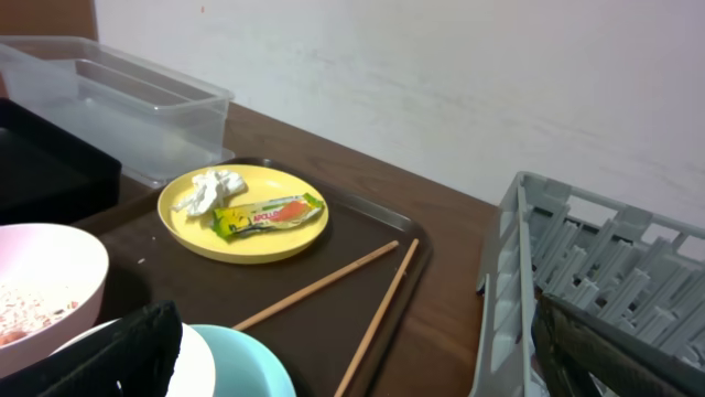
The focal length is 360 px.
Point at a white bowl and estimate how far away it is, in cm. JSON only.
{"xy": [52, 255], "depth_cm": 26.9}
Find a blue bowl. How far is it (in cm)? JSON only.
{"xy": [250, 373], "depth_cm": 21.6}
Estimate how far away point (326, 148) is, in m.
0.65
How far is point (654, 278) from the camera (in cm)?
41.0
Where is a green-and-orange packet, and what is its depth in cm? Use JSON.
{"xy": [278, 214], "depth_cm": 42.0}
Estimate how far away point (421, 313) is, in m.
0.34
